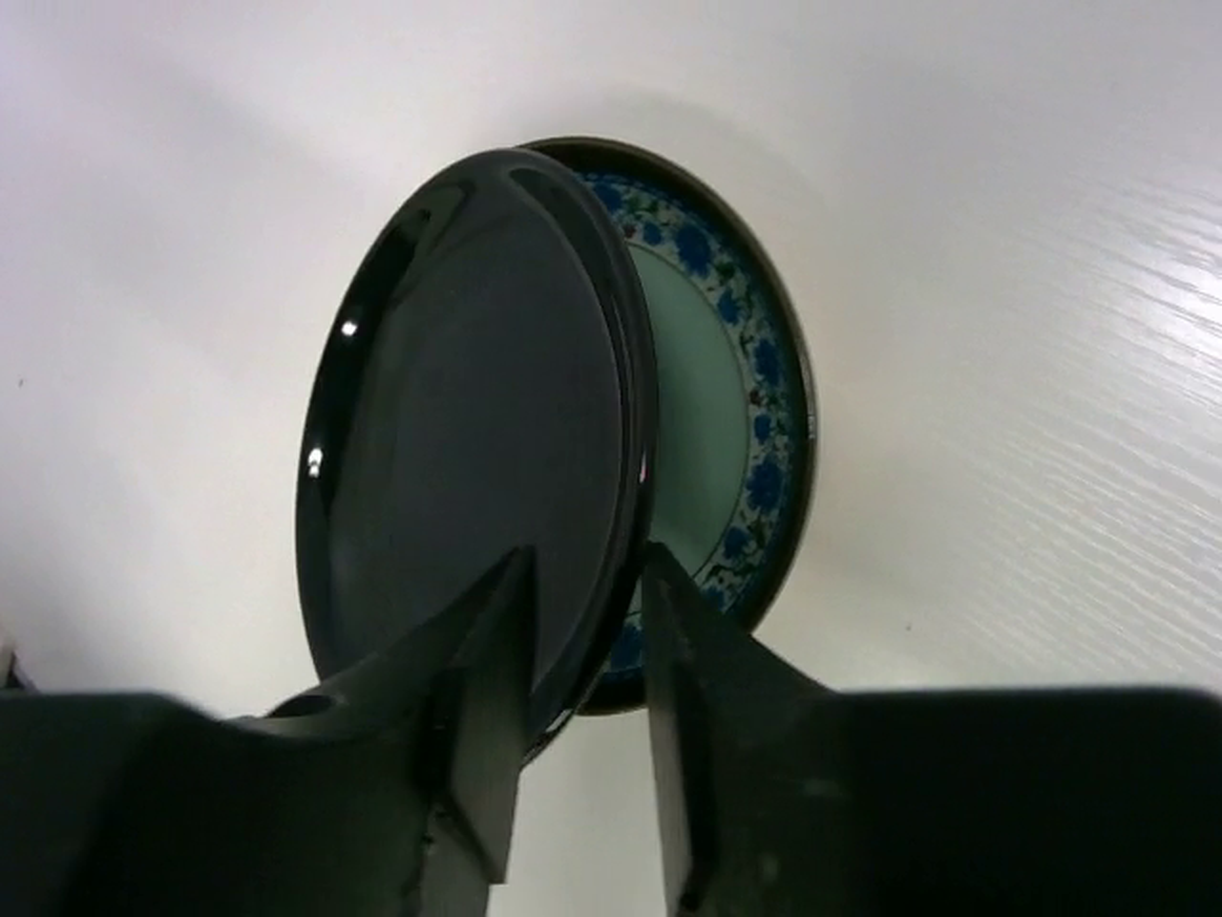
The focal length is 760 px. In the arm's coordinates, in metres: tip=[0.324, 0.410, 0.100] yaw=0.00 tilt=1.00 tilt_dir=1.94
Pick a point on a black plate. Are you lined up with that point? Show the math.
Black plate: at (478, 440)
Going straight down, the gripper lands at: (588, 561)
Offset right in the image ≈ -0.038 m
Offset up in the image ≈ 0.026 m
Image right, in the arm's axes = (cos(yaw), sin(yaw)) = (cos(0.00), sin(0.00)) = (1.000, 0.000)
Image up, in the arm's axes = (-sin(yaw), cos(yaw)) = (0.000, 1.000)
Move = offset right * image right + offset up * image up = -0.038 * (1.000, 0.000) + 0.026 * (0.000, 1.000) = (-0.038, 0.026) m
New position = tip + move = (0.324, 0.410) + (-0.038, 0.026) = (0.286, 0.436) m
Length of the move = sqrt((-0.038)^2 + 0.026^2) = 0.046 m
Lined up (within 0.02 m)? 0.046 >= 0.02, so no
